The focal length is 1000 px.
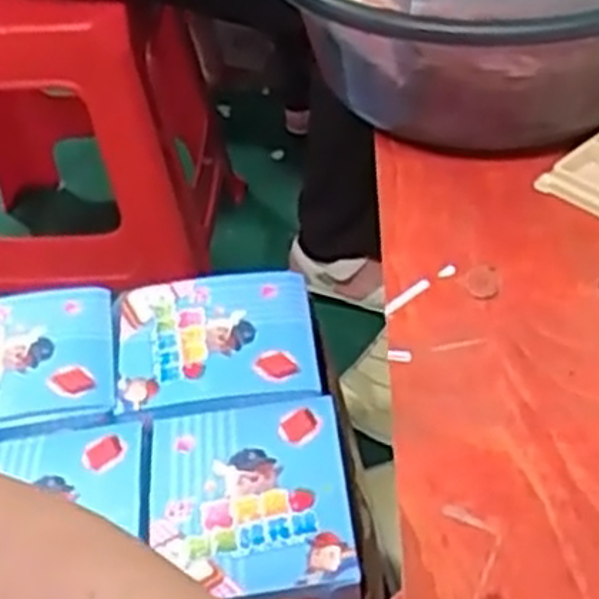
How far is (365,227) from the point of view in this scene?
1.31m

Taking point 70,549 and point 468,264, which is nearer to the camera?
point 70,549

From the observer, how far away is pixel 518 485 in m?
0.40

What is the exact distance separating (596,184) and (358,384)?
78.8 cm

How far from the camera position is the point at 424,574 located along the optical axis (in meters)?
0.38

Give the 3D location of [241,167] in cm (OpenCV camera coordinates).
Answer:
(-10.0, -22.9, 175.1)

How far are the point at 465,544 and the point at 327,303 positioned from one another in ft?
3.39

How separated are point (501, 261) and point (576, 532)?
15.5 cm

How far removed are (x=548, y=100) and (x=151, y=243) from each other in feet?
2.73

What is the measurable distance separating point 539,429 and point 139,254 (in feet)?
3.06

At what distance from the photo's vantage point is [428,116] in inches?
21.19

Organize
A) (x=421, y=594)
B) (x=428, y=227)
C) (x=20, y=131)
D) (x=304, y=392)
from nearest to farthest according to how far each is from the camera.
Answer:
(x=421, y=594) → (x=428, y=227) → (x=304, y=392) → (x=20, y=131)

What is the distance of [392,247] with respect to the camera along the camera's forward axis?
520 mm

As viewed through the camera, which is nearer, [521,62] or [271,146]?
[521,62]

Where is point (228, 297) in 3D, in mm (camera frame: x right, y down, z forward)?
(-61, -2, 884)

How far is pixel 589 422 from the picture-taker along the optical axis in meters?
0.42

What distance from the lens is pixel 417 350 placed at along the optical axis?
0.46 metres

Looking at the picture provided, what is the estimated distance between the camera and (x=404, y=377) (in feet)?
1.48

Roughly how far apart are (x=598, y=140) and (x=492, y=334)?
0.495 ft

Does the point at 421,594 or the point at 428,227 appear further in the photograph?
the point at 428,227

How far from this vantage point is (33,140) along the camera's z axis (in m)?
1.64

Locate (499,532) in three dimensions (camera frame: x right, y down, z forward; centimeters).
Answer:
(7.8, 9.1, 38.9)

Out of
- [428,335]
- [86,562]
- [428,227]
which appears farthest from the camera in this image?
[428,227]
